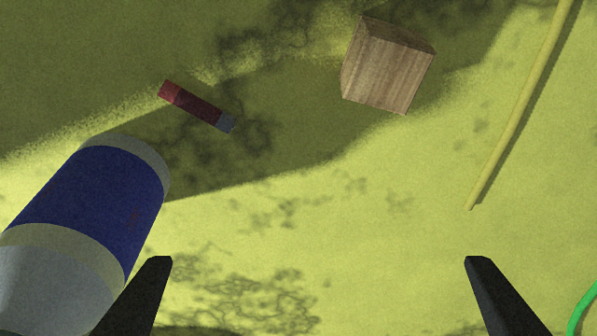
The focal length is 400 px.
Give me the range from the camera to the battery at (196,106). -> approx. 22.0 centimeters
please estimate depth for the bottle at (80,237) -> approx. 17.7 centimeters
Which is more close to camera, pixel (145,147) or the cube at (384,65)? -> the cube at (384,65)
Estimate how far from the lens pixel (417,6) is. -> approx. 19.8 centimeters
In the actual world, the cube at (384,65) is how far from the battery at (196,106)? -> approx. 10.5 centimeters
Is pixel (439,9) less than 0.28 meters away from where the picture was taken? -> yep
